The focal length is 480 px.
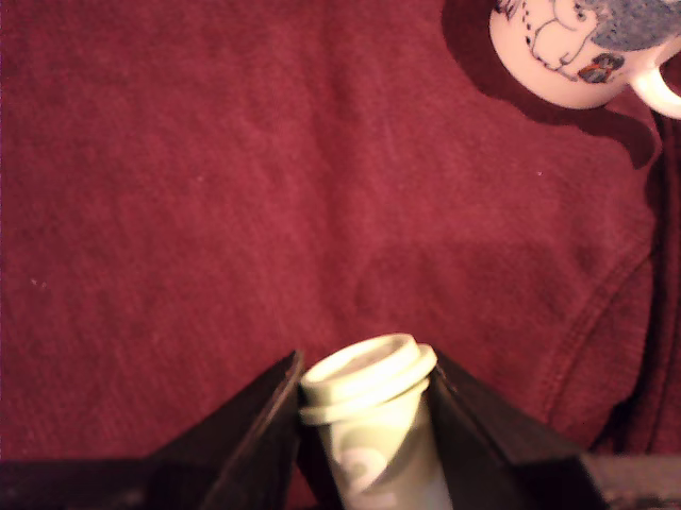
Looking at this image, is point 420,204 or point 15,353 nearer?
point 15,353

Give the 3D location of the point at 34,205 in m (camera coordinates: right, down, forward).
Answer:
(-0.085, -0.015, 0.133)

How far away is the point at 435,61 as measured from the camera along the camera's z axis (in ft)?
0.657

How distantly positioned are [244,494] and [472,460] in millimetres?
41

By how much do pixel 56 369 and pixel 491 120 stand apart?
173mm

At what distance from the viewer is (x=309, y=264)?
0.149m

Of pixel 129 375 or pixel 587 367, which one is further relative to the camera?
pixel 587 367

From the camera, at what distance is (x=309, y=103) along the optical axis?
0.566 feet

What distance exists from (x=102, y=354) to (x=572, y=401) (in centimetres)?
13.7

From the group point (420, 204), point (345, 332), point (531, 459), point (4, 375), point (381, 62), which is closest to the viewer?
point (531, 459)

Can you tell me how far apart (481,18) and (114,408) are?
214 mm

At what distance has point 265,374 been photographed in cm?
11.4

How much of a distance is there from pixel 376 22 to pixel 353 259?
107 mm

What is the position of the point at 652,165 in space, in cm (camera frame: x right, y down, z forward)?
(13.2, -4.0, 20.6)

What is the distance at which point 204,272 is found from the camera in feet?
0.457

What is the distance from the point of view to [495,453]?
0.257 ft

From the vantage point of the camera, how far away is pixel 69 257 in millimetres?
131

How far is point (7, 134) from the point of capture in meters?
0.139

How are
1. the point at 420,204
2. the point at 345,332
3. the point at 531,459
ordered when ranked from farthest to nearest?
1. the point at 420,204
2. the point at 345,332
3. the point at 531,459

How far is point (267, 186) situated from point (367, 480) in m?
0.093

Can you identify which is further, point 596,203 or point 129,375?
point 596,203

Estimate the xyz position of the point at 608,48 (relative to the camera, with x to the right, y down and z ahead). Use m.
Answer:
(0.100, -0.080, 0.182)

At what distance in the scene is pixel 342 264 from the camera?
0.497 feet
